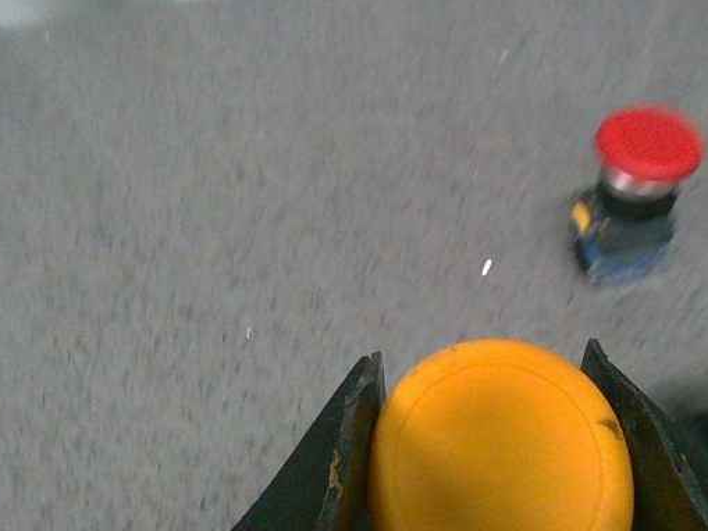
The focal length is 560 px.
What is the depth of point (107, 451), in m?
0.22
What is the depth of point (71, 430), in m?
0.23
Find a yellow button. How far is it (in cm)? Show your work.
Pixel: (501, 477)
Opposite edges: (372, 458), (628, 458)
Size in the image = 628 - 372 = 256 px
Actual size: about 3.5 cm
Distance from the camera = focal length * actual size / size in the image = 560 * 3.5 / 256 = 7.7 cm
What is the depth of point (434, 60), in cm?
37.0
